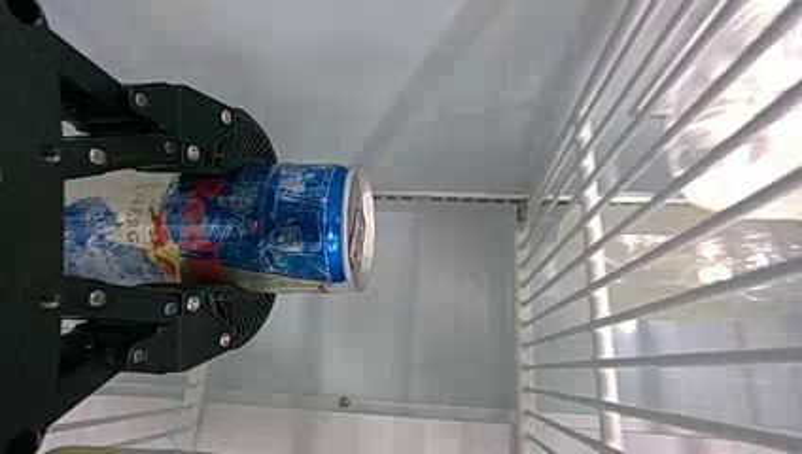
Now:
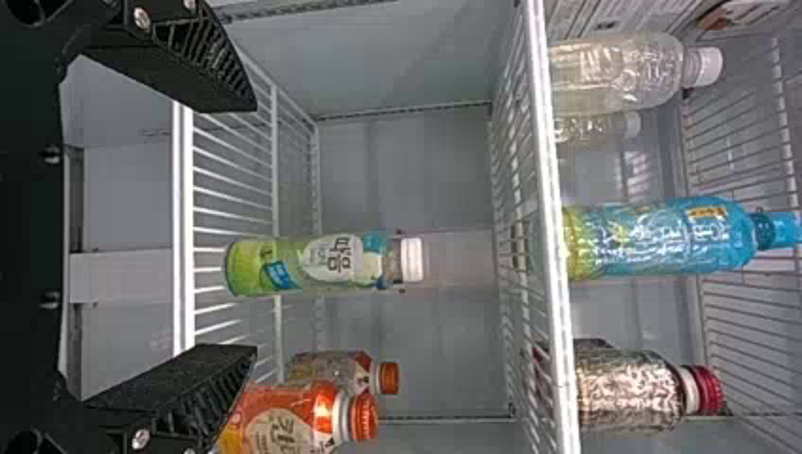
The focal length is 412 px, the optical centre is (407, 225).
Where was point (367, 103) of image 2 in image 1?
hidden
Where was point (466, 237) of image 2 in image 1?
[463, 433]
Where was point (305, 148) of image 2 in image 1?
hidden
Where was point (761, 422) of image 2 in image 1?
out of view
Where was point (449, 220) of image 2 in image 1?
[435, 392]
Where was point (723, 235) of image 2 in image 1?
out of view
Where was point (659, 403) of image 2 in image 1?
out of view
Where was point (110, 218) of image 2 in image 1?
out of view
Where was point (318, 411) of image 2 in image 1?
out of view
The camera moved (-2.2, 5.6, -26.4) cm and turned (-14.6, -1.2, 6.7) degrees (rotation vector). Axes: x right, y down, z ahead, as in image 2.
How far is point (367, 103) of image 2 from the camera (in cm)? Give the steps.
In image 1: hidden, so can't triangulate
Depth ~ 60.5 cm
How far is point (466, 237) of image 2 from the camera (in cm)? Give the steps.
In image 1: (463, 433)
Lens distortion: small
Without the rotation = (463, 433) rotated by (14.6, 1.2, -6.7) degrees = (483, 307)
Disparity in y = 307 - 237 = 70 px
Pixels from centre = 307 - 225 = 82 px
Depth = (focal length * move down - pixels from centre * move ahead) / disparity = (412 * 5.6 - 82 * (-26.4)) / 70 = (2307.2 - (-2164.8)) / 70 = 4472 / 70 = 63.9 cm
